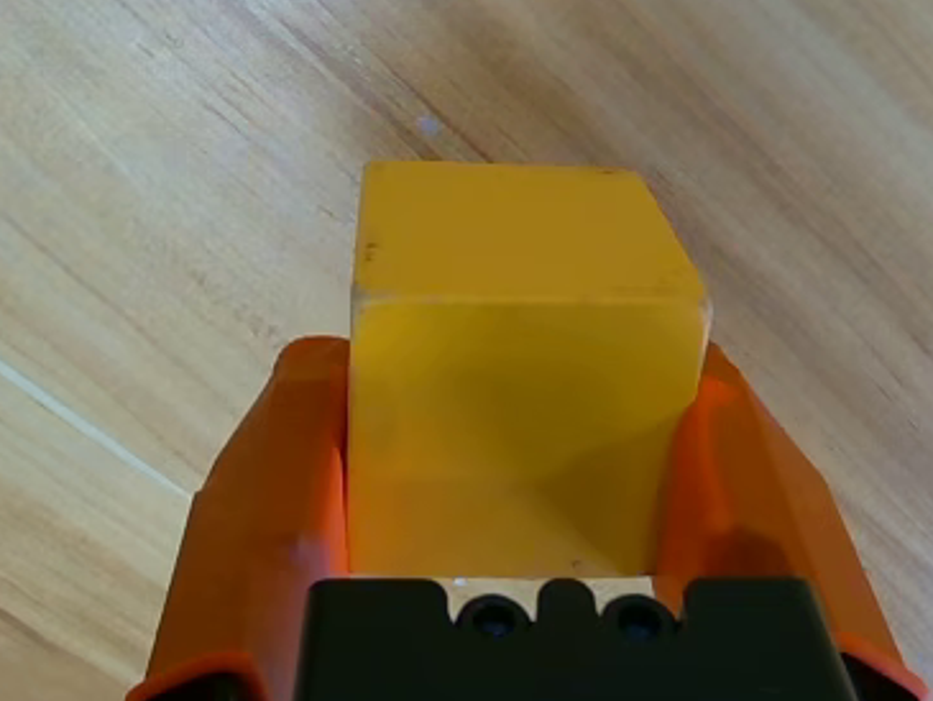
the yellow cube at pixel (530,303) breadth:
1.6 inches.
range to the yellow cube at pixel (530,303):
4.5 inches.
